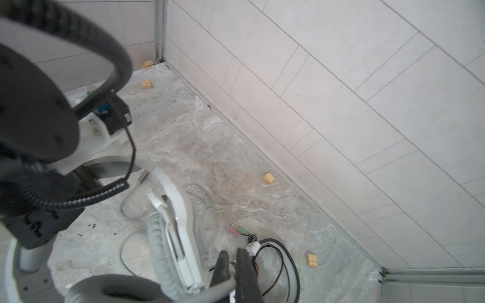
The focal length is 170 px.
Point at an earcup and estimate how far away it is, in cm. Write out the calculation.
Pixel: (174, 289)
Endpoints: (150, 258), (170, 251)
Size in pixels = sqrt((170 - 150)^2 + (258 - 251)^2) = 21 px
Physical size: about 2.0 cm
Depth = focal length * physical size / size in pixels = 170 * 2.0 / 21 = 16.2 cm
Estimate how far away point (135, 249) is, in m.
0.383
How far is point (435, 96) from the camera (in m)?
0.344
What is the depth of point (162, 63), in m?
0.687
